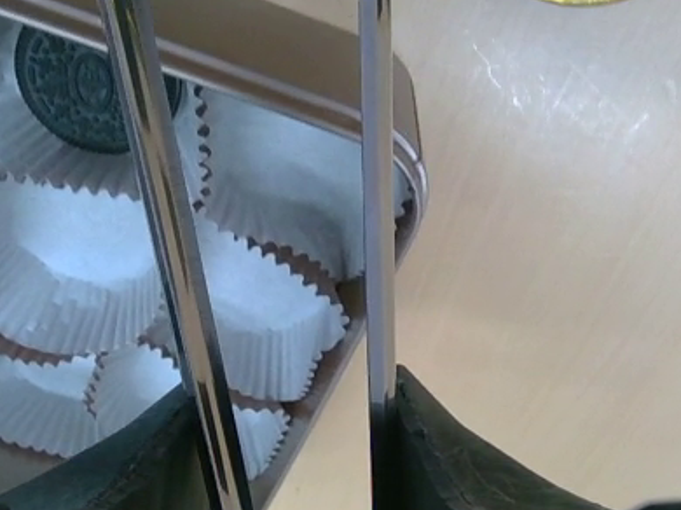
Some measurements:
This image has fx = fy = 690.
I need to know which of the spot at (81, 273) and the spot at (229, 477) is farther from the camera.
The spot at (81, 273) lies farther out.

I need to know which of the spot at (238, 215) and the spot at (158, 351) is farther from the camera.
The spot at (158, 351) lies farther out.

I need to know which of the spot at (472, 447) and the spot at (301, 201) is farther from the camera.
The spot at (301, 201) lies farther out.

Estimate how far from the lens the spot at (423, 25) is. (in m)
The depth is 0.197 m.

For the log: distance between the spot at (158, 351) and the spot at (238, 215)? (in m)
~0.065 m

